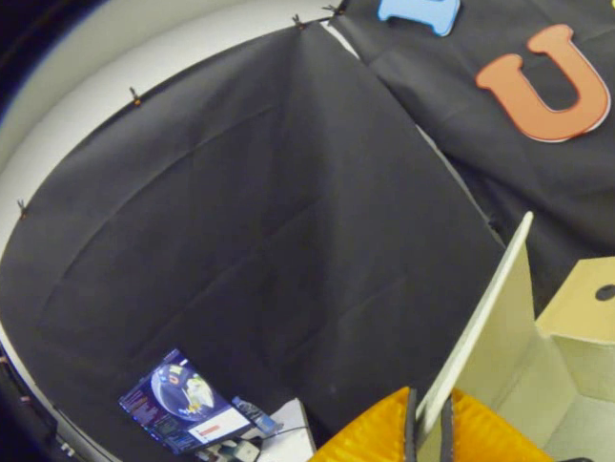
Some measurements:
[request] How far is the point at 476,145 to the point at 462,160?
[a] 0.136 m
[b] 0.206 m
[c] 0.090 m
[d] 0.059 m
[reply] [c]
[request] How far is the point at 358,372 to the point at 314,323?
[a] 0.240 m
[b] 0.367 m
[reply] [a]
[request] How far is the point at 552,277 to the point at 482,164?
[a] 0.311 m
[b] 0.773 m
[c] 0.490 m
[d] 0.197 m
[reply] [c]
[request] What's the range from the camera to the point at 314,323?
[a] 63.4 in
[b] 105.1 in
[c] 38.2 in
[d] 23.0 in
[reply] [c]
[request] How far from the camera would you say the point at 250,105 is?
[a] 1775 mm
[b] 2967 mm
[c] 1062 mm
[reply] [c]
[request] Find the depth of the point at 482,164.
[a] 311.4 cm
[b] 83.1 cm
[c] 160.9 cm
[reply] [b]
